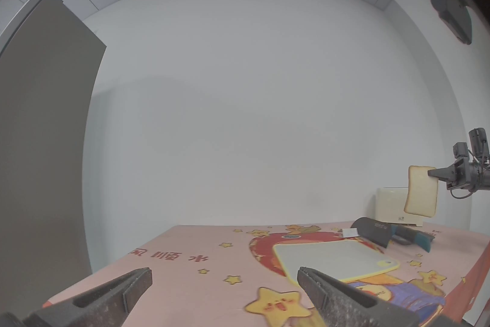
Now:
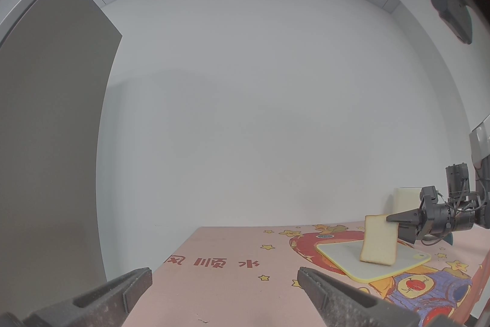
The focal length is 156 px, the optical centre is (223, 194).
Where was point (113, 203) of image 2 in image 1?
[100, 202]
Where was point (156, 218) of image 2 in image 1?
[137, 217]
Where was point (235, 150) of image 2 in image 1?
[209, 152]
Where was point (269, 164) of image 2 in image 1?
[241, 165]
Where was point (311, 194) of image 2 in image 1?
[284, 195]
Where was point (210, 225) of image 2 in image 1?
[185, 224]
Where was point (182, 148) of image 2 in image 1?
[160, 152]
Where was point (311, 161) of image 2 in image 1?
[284, 162]
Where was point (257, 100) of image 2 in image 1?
[231, 103]
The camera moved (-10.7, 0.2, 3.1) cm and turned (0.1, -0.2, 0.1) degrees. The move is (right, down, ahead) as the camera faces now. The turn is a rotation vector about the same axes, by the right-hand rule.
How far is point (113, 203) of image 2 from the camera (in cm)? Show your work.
Same point in image 1: (100, 202)
Lens distortion: too large to triangulate
Depth by eye: about 63.4 cm
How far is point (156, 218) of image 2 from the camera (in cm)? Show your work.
Same point in image 1: (137, 217)
Lens distortion: too large to triangulate
Depth by eye: about 62.7 cm
